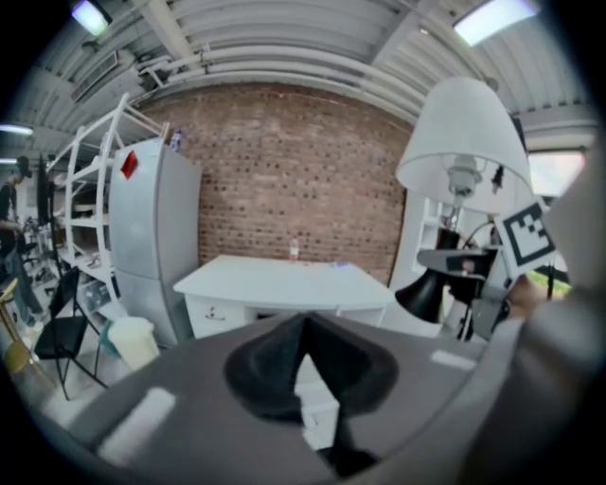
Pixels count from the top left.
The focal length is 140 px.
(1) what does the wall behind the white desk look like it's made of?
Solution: brick
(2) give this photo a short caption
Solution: fisheye view of a cluttered workspace
(3) How far does the camera sit from the table @ (283, 279) (meters)?
Solution: 0.85 metres
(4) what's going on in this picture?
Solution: it's a fisheye view of a workshop-like room with a white desk against a far wall, a tall fridge and shelving on the left, and a lamp on the right.
